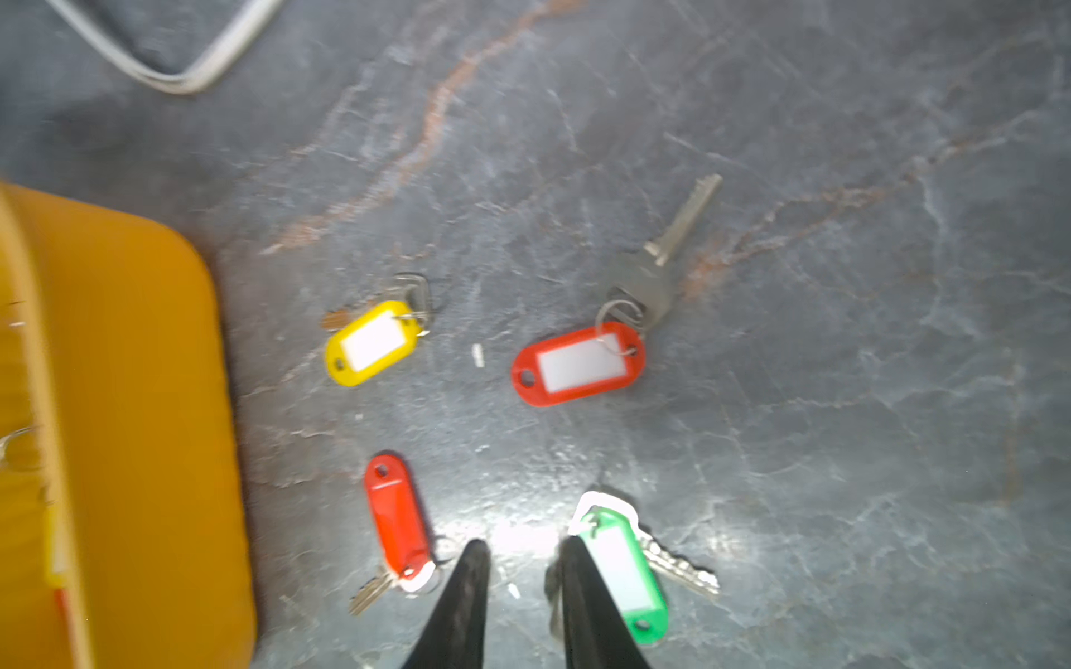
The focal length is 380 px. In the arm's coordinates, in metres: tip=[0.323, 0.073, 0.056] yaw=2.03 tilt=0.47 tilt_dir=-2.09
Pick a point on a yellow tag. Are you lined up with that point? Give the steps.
Yellow tag: at (374, 342)
Spot straight below the gripper: (562, 467)
Error right in the image ≈ -0.079 m
Error up in the image ≈ 0.041 m
Image right, in the arm's axes = (cos(yaw), sin(yaw)) = (cos(2.03), sin(2.03)) = (-0.443, 0.896)
Image up, in the arm's axes = (-sin(yaw), cos(yaw)) = (-0.896, -0.443)
Move = error right × image right + error up × image up = -0.079 × (-0.443, 0.896) + 0.041 × (-0.896, -0.443) = (-0.002, -0.089) m
Goal = tip + move = (0.323, 0.073) + (-0.002, -0.089) = (0.321, -0.016) m
Length of the move = √((-0.002)² + (-0.089)²) = 0.089 m
Lined up (within 0.02 m)? 0.089 ≥ 0.02, so no
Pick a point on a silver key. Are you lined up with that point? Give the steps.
Silver key: at (637, 275)
Spot straight below the gripper: (562, 467)
Error right in the image ≈ 0.024 m
Error up in the image ≈ 0.066 m
Image right, in the arm's axes = (cos(yaw), sin(yaw)) = (cos(2.03), sin(2.03)) = (-0.443, 0.896)
Image up, in the arm's axes = (-sin(yaw), cos(yaw)) = (-0.896, -0.443)
Move = error right × image right + error up × image up = 0.024 × (-0.443, 0.896) + 0.066 × (-0.896, -0.443) = (-0.070, -0.008) m
Goal = tip + move = (0.323, 0.073) + (-0.070, -0.008) = (0.253, 0.065) m
Length of the move = √((-0.070)² + (-0.008)²) = 0.070 m
Lined up (within 0.02 m)? 0.070 ≥ 0.02, so no
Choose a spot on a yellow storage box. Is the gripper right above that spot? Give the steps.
Yellow storage box: at (113, 377)
Spot straight below the gripper: (562, 467)
Error right in the image ≈ -0.147 m
Error up in the image ≈ 0.032 m
Image right, in the arm's axes = (cos(yaw), sin(yaw)) = (cos(2.03), sin(2.03)) = (-0.443, 0.896)
Image up, in the arm's axes = (-sin(yaw), cos(yaw)) = (-0.896, -0.443)
Move = error right × image right + error up × image up = -0.147 × (-0.443, 0.896) + 0.032 × (-0.896, -0.443) = (0.036, -0.146) m
Goal = tip + move = (0.323, 0.073) + (0.036, -0.146) = (0.359, -0.073) m
Length of the move = √(0.036² + (-0.146)²) = 0.150 m
Lined up (within 0.02 m)? 0.150 ≥ 0.02, so no
